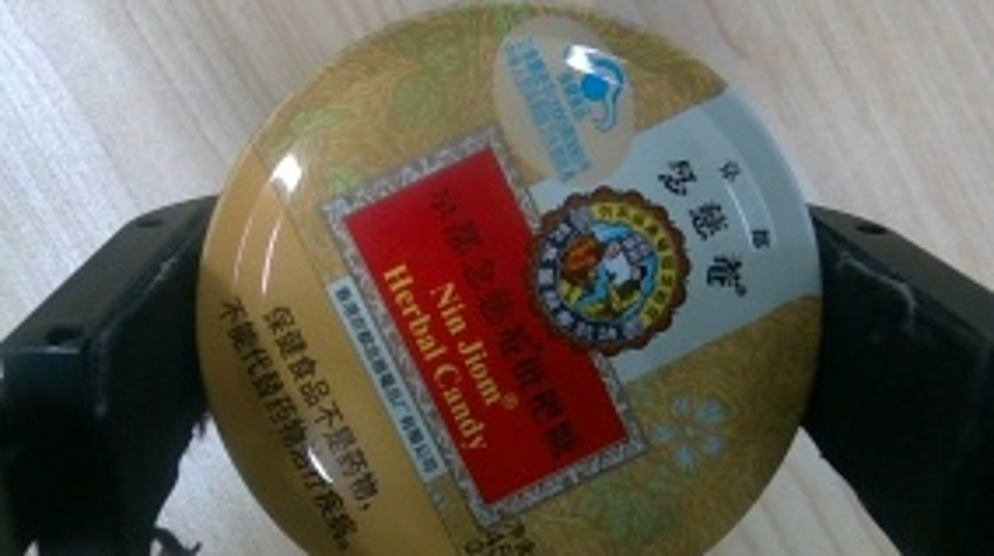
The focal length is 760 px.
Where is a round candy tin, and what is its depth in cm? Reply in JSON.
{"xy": [509, 305], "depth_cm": 7.9}
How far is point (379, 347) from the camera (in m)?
0.079
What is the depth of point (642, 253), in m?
0.079
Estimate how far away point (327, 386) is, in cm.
7.9
